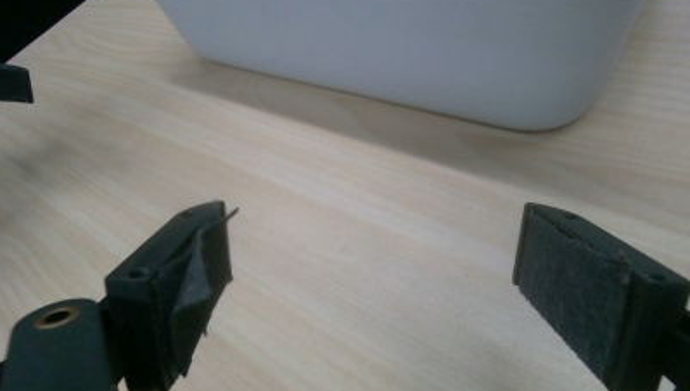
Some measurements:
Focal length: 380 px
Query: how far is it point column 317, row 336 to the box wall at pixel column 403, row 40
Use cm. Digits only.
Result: 14
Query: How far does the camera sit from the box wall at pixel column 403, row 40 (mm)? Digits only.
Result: 181
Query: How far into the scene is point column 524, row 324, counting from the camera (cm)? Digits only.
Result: 15
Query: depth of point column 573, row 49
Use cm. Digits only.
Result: 15
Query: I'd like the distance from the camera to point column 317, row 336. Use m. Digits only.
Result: 0.16
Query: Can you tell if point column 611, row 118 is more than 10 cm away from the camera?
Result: yes
